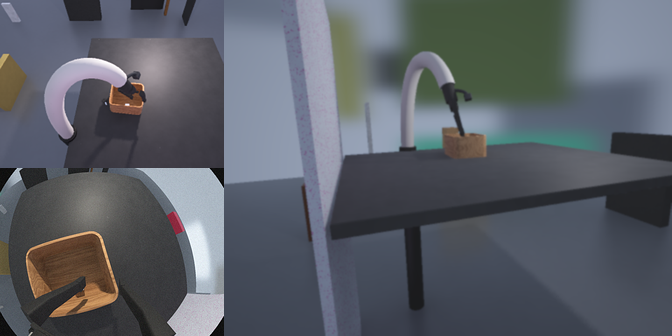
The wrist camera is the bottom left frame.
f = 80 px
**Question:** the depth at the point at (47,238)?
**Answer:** Approximately 0.190 m.

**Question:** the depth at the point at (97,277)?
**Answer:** Approximately 0.215 m.

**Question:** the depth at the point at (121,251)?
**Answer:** Approximately 0.256 m.

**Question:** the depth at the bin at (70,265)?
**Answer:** Approximately 0.198 m.

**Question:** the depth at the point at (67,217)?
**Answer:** Approximately 0.222 m.

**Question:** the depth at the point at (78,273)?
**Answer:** Approximately 0.200 m.

